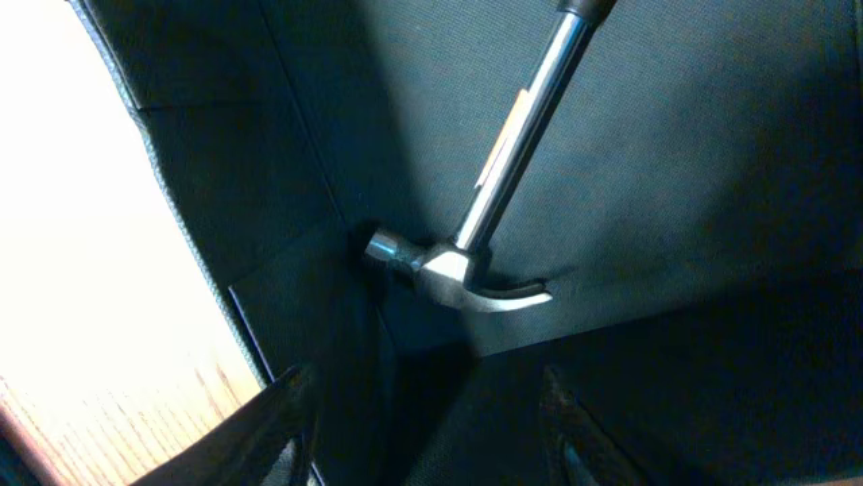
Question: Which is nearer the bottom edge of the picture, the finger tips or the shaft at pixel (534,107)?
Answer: The finger tips

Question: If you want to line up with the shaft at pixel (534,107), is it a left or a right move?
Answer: Right

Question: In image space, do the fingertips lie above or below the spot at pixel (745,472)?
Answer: Above

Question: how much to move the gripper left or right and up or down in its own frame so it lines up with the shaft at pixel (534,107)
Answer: 1.4in right / 2.0in up

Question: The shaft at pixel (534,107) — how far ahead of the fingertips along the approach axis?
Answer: 3.2in

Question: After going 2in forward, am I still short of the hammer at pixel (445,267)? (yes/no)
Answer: Yes

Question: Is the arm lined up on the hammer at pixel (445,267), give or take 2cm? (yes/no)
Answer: Yes

